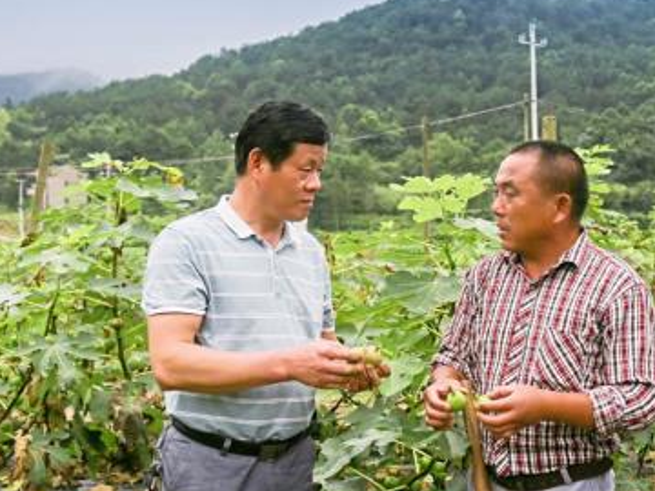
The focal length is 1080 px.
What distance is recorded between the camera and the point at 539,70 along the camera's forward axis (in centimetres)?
5385

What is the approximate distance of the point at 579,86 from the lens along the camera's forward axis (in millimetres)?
49565

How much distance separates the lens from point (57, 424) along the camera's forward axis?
354cm

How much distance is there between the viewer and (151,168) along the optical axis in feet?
12.9

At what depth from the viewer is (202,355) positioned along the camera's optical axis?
261 cm

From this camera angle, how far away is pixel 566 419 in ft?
8.11

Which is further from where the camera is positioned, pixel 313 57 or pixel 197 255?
pixel 313 57

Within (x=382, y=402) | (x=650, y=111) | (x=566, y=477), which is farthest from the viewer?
(x=650, y=111)

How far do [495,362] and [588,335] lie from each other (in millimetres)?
248

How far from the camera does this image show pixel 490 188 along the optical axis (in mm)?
3663

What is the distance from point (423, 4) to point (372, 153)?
37074 millimetres

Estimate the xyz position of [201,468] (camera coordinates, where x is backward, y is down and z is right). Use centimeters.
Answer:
(-277, 56, -32)

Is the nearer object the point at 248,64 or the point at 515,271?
the point at 515,271

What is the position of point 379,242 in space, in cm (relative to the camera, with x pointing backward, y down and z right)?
(-372, -1, 18)

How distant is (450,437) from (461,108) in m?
44.8

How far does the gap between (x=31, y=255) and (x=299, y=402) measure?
1.18 meters

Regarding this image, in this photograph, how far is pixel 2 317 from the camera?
354 cm

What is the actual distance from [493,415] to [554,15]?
247 feet

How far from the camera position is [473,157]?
113 ft

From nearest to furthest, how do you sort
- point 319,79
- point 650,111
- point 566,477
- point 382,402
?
point 566,477 < point 382,402 < point 650,111 < point 319,79

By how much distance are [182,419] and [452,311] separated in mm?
959

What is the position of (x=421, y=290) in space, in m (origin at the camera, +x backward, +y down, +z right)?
(-3.20, 0.13, 0.28)
